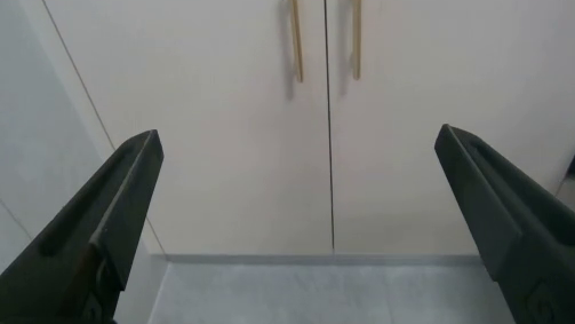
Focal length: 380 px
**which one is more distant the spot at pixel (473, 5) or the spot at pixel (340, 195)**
The spot at pixel (340, 195).

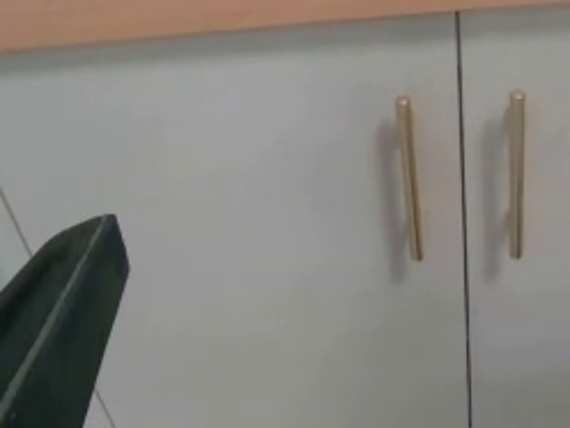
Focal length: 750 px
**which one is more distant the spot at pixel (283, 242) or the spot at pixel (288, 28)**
The spot at pixel (283, 242).

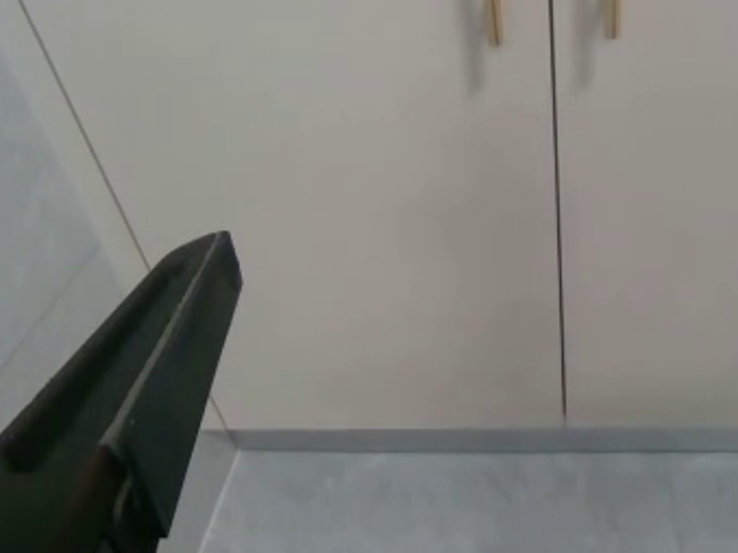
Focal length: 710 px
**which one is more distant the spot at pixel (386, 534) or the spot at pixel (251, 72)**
The spot at pixel (386, 534).

